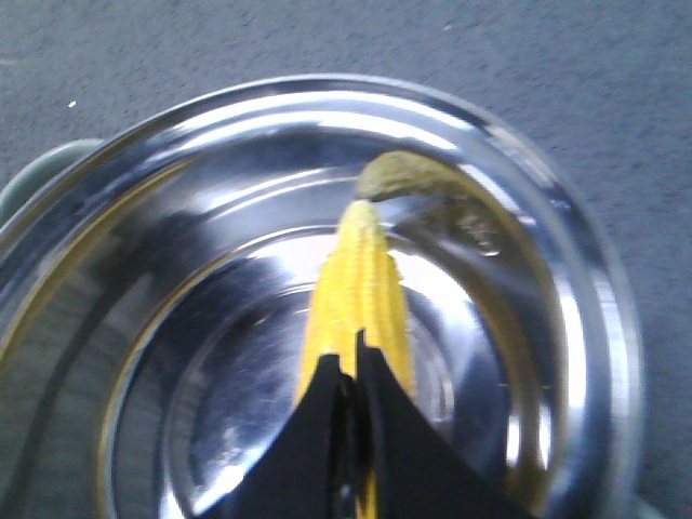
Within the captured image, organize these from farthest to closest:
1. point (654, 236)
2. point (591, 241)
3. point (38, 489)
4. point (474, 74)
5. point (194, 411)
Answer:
point (474, 74), point (654, 236), point (194, 411), point (38, 489), point (591, 241)

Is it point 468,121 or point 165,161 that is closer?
point 468,121

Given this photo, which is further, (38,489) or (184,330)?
(184,330)

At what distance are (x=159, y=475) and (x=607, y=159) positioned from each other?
31.4cm

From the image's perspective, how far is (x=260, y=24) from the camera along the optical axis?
0.47m

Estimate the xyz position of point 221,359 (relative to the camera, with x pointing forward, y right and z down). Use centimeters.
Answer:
(27.2, -6.2, 5.7)

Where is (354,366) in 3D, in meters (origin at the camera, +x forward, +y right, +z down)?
(0.104, 0.002, 0.023)

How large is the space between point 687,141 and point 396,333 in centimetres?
26.7

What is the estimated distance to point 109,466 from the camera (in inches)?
9.63

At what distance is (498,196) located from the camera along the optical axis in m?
0.19

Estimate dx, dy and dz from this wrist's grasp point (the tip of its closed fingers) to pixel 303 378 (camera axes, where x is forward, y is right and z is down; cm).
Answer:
(8.8, -1.8, 1.9)

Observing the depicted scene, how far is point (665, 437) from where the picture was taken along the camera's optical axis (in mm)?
258

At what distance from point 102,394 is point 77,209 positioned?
0.282ft

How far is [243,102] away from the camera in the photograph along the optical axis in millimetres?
221

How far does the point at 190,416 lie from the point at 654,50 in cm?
38.8

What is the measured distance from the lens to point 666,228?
0.31 m

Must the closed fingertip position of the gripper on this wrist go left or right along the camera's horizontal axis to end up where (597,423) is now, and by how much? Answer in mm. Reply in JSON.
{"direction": "right", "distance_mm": 65}

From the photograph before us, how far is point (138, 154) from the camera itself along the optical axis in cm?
22.3

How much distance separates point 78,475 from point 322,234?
155 millimetres

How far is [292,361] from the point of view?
0.875 feet

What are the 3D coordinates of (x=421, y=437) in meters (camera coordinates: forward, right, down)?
(0.080, 0.012, 0.028)

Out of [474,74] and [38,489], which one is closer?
[38,489]

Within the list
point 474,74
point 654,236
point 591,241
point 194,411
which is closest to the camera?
point 591,241

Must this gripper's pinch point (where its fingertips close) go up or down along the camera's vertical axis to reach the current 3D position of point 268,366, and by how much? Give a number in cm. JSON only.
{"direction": "down", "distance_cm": 2.9}

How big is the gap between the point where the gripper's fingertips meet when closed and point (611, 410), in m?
0.07

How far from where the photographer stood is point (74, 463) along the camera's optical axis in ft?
0.77

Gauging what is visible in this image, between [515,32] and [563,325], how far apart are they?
31.9cm
